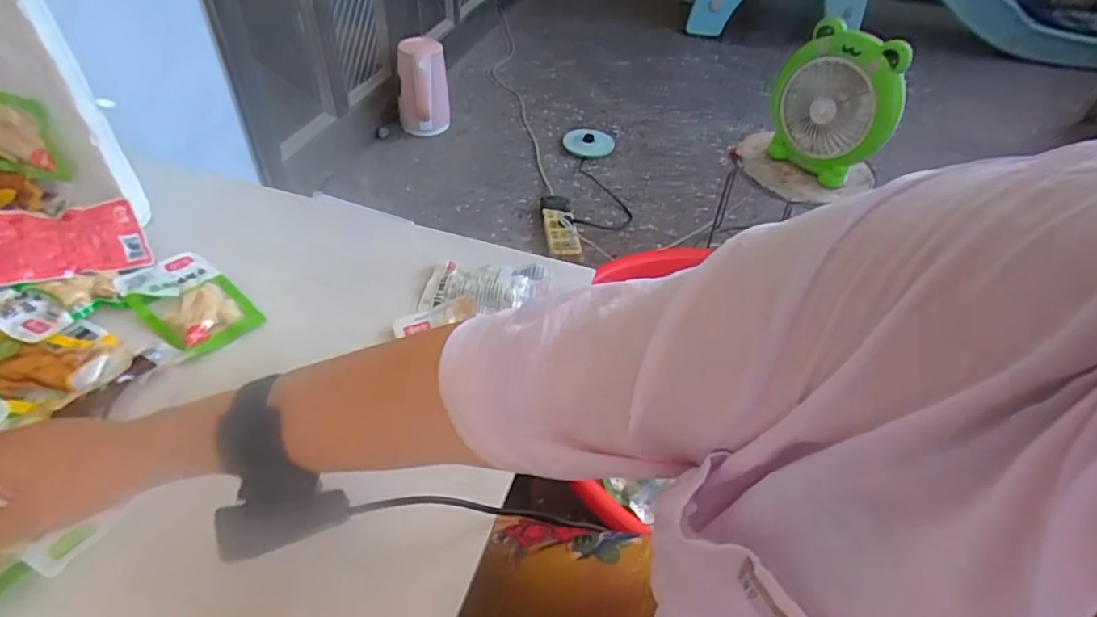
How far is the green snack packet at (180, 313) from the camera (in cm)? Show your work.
Edge pixels: (115, 281), (265, 320)
Actual span ≈ 15.2 cm
Span in the image = √((265 − 115)² + (320 − 281)²) = 155 px
Focal length ≈ 580 px
Distance from the camera = focal length × actual span / span in the image = 580 × 15.2 / 155 = 56.9 cm
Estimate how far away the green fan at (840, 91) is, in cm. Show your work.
Edge pixels: (900, 39), (820, 185)
Actual span ≈ 32.3 cm
Span in the image = √((900 − 820)² + (185 − 39)²) = 166 px
Distance from the camera = focal length × actual span / span in the image = 580 × 32.3 / 166 = 112.9 cm
